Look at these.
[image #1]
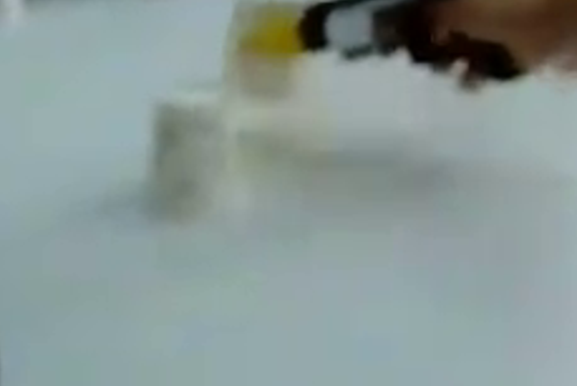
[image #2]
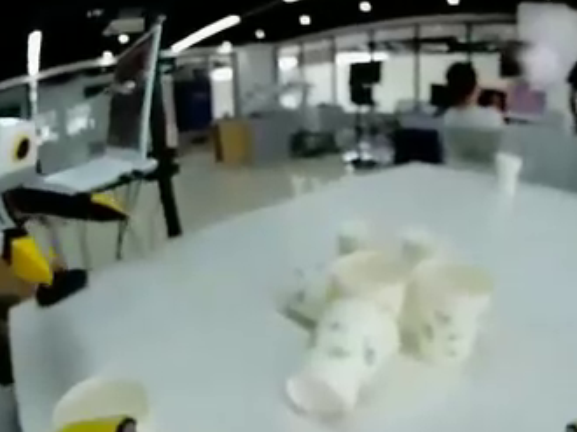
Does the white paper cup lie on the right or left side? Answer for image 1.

left

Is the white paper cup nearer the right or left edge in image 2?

right

